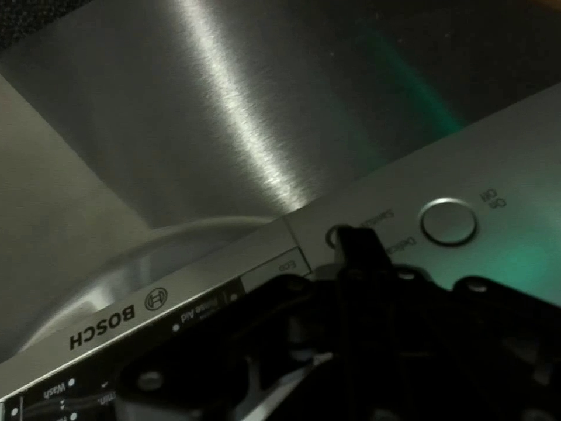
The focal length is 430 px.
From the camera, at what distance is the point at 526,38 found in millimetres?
253

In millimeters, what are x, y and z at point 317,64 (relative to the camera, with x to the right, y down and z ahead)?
(27, -107, 314)

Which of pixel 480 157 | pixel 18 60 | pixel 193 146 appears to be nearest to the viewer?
pixel 480 157

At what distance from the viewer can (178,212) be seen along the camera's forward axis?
0.260 meters

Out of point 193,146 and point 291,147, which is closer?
point 291,147

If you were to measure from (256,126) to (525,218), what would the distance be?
0.178 metres

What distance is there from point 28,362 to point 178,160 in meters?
0.153

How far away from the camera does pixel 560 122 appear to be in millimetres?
184

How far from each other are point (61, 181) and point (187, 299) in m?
0.211

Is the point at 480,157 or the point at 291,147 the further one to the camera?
the point at 291,147

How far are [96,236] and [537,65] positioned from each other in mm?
279

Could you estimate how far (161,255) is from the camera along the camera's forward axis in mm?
240

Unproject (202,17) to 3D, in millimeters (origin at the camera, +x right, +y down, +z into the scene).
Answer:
(-87, -213, 474)

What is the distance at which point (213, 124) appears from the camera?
1.020ft

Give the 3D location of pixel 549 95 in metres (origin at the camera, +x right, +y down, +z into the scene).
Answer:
(0.122, -0.052, 0.196)

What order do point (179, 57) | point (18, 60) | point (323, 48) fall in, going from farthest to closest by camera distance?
point (18, 60)
point (179, 57)
point (323, 48)

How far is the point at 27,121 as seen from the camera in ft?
1.504

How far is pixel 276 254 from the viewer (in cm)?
18.6

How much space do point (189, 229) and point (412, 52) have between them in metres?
0.183

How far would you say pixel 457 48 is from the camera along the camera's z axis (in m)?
0.269

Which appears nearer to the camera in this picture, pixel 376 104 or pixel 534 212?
pixel 534 212

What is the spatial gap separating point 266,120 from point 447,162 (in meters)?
0.137

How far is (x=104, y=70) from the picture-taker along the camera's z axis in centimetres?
47.5
